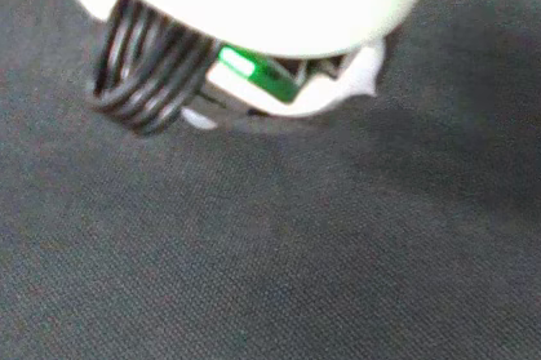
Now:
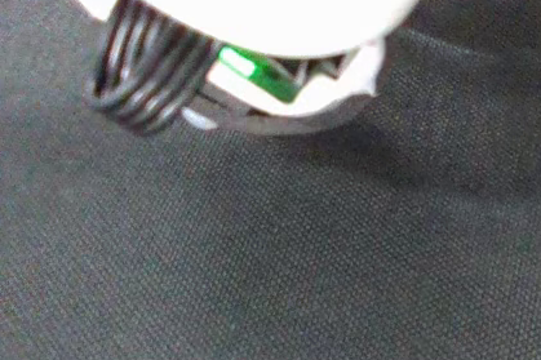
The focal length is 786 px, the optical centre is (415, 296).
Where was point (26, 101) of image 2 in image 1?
[58, 145]
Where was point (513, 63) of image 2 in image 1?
[475, 99]
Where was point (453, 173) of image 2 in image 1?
[425, 196]
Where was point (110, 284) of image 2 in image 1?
[138, 299]
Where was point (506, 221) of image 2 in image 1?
[471, 235]
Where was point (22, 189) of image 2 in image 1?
[59, 221]
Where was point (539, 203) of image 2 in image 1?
[498, 219]
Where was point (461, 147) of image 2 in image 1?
[432, 173]
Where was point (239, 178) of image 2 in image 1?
[243, 206]
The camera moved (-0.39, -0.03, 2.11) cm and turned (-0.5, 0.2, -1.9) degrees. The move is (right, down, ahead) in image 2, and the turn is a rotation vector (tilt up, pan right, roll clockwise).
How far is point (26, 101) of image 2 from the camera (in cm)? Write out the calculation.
Same point in image 1: (58, 145)
Lens distortion: small
Without the rotation = (58, 145) rotated by (0.5, -0.2, 1.9) degrees = (59, 126)
Disparity in x = 59 − 26 = 33 px
Pixels from centre = 59 − 415 = -356 px
Depth = (focal length × move right − pixels from centre × move ahead) ÷ disparity = (786 × (-0.39) − (-356) × 2.11) ÷ 33 = (-306.54 − (-751.16)) ÷ 33 = 444.62 ÷ 33 = 13.5 cm
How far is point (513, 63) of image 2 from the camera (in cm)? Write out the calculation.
Same point in image 1: (475, 99)
Lens distortion: small
Without the rotation = (475, 99) rotated by (0.5, -0.2, 1.9) degrees = (479, 94)
Disparity in x = 479 − 513 = -34 px
Pixels from centre = 479 − 415 = 64 px
Depth = (focal length × move right − pixels from centre × move ahead) ÷ disparity = (786 × (-0.39) − 64 × 2.11) ÷ (-34) = (-306.54 − 135.04) ÷ (-34) = -441.58 ÷ (-34) = 13.0 cm
